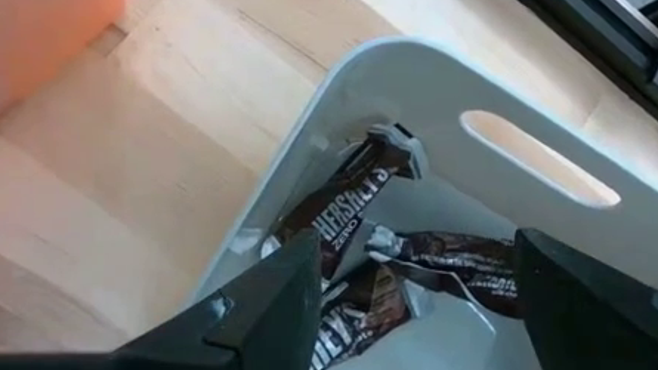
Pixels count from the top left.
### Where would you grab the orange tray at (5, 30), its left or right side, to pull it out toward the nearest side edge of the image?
left

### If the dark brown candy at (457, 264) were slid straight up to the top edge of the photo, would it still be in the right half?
yes

